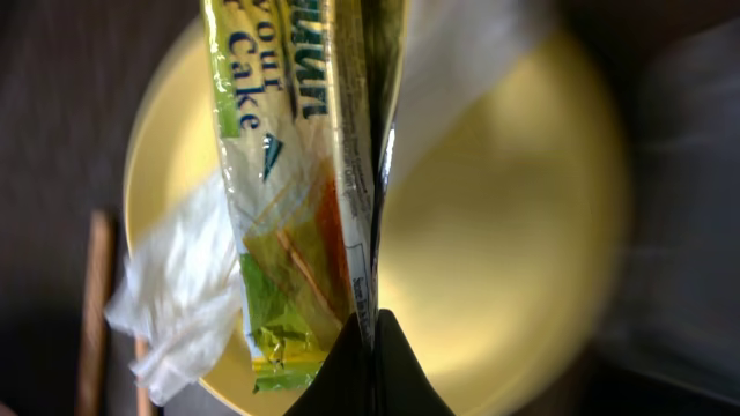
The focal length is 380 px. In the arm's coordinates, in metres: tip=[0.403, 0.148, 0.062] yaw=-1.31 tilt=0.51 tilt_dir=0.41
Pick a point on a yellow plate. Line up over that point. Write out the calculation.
Yellow plate: at (502, 223)
Going straight down, the gripper lands at: (380, 298)
Gap right in the picture ≈ 0.052 m
Gap up in the picture ≈ 0.032 m
Picture right, in the arm's axes = (cos(yaw), sin(yaw)) = (cos(-1.31), sin(-1.31)) = (0.258, -0.966)
Picture up, in the arm's axes = (-sin(yaw), cos(yaw)) = (0.966, 0.258)
Move = gap right × picture right + gap up × picture up = 0.052 × (0.258, -0.966) + 0.032 × (0.966, 0.258) = (0.044, -0.042) m
Goal = tip + move = (0.403, 0.148) + (0.044, -0.042) = (0.447, 0.106) m
Distance to move = √(0.044² + (-0.042)²) = 0.061 m
Lined up to begin with (within 0.02 m)? 0.061 ≥ 0.02, so no
